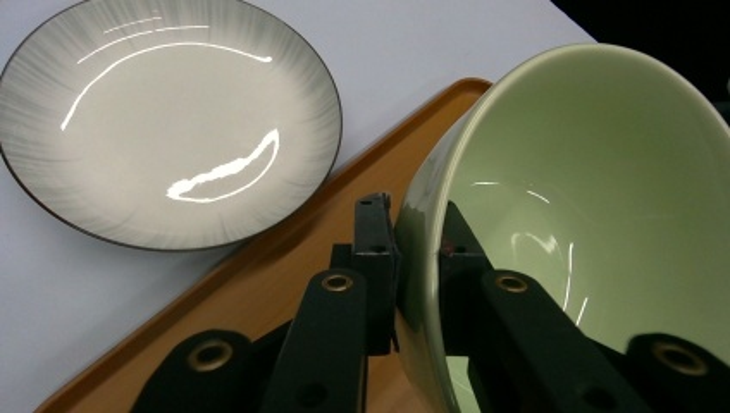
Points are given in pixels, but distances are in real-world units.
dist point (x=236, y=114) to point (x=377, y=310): 8.2 in
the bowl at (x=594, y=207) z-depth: 6.6 in
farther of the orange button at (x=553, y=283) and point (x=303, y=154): no orange button in this image
